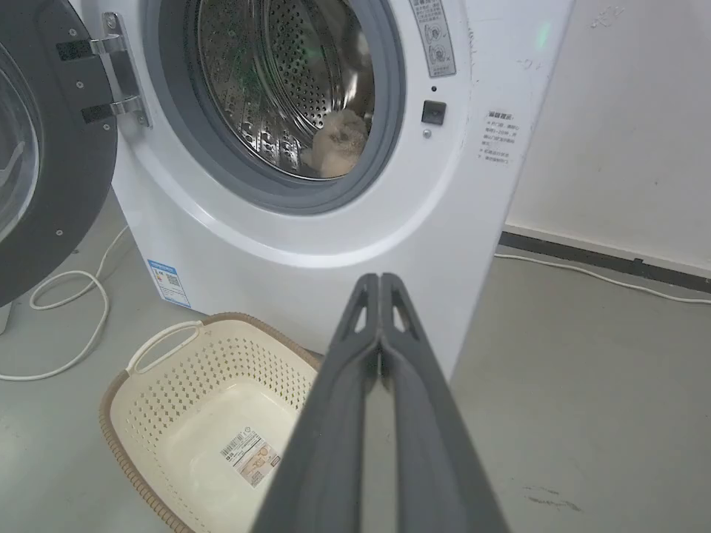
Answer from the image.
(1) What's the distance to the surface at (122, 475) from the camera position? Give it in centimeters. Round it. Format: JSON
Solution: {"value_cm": 54}
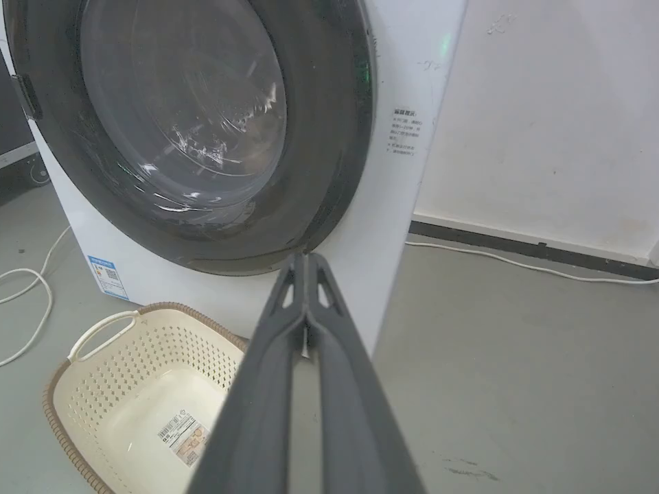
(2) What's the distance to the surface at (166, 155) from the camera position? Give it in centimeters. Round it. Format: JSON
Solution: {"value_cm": 50}
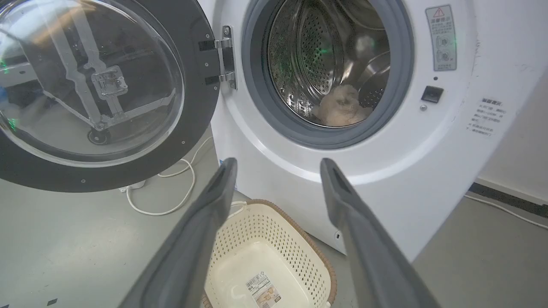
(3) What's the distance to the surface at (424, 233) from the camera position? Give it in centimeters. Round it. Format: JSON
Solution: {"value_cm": 39}
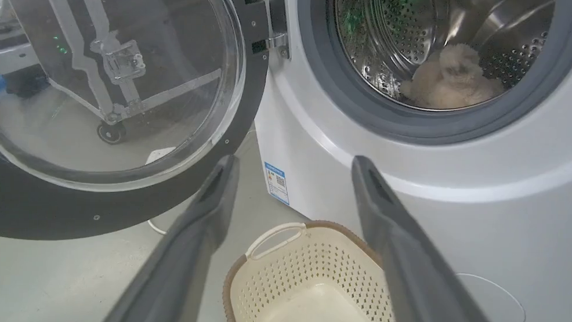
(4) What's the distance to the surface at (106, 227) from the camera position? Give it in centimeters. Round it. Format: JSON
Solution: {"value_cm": 38}
